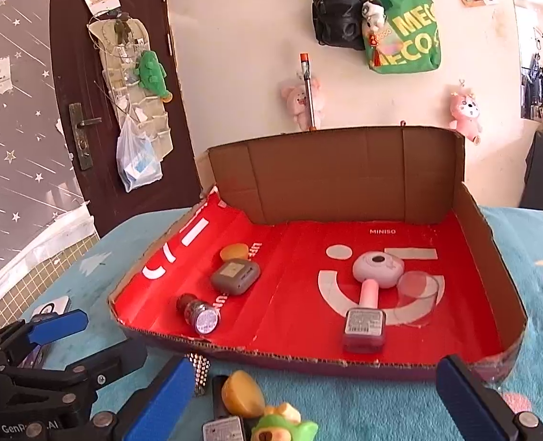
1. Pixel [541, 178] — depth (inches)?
38.0
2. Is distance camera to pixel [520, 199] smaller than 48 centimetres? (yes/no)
No
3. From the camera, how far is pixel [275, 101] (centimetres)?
137.7
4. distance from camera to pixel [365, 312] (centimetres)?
22.5
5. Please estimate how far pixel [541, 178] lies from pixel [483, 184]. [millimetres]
334
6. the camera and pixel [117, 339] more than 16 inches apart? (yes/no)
No
